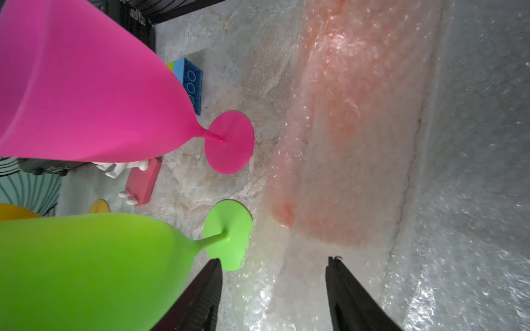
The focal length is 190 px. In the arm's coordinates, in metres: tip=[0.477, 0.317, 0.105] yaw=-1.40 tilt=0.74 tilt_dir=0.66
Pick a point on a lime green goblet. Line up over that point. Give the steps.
Lime green goblet: pixel (94, 271)
Going straight down, the gripper lands at: (305, 238)
Error right in the picture ≈ -0.065 m
Error up in the picture ≈ 0.003 m
Picture right, in the arm's axes = (cos(yaw), sin(yaw)) = (cos(-1.40), sin(-1.40)) = (0.170, -0.985)
Picture up, in the arm's axes = (-sin(yaw), cos(yaw)) = (0.985, 0.170)
Move = error right · picture right + error up · picture up = -0.065 · (0.170, -0.985) + 0.003 · (0.985, 0.170) = (-0.008, 0.065) m
Target = tip + move = (0.477, 0.317) + (-0.008, 0.065) = (0.469, 0.382) m
Distance to move = √((-0.008)² + 0.065²) = 0.065 m
Already lined up (within 0.02 m)? 0.065 ≥ 0.02, so no
